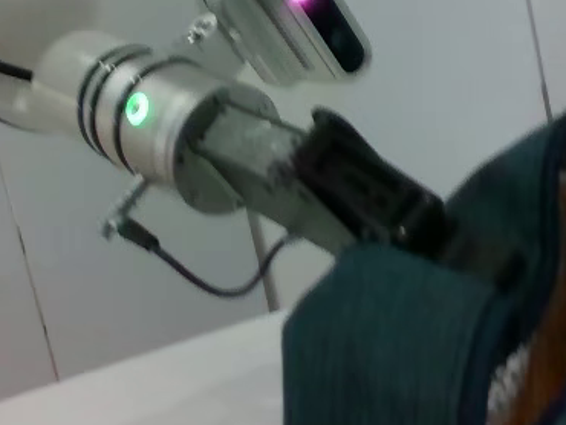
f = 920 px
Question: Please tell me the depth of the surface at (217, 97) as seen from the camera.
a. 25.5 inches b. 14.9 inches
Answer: b

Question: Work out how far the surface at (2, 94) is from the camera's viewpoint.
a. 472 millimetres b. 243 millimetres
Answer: a

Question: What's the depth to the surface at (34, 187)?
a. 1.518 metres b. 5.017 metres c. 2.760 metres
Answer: a

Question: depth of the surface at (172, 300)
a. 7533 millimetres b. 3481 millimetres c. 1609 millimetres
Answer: c

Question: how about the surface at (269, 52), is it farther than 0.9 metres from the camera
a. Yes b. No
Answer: b

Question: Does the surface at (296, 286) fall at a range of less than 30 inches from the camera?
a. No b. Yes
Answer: a

